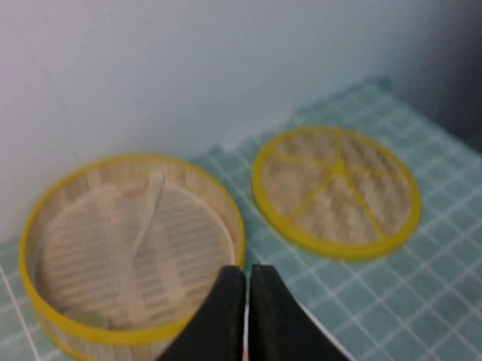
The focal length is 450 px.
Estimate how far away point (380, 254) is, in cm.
63.3
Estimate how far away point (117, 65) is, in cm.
52.3
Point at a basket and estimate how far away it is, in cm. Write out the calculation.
Pixel: (130, 239)
Endpoints: (47, 333), (200, 168)
Size in pixels = √((200 − 47)² + (333 − 168)²) = 225 px
Real size ≈ 27.3 cm
Depth = focal length × real size / size in pixels = 450 × 27.3 / 225 = 54.6 cm
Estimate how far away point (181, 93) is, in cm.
61.2
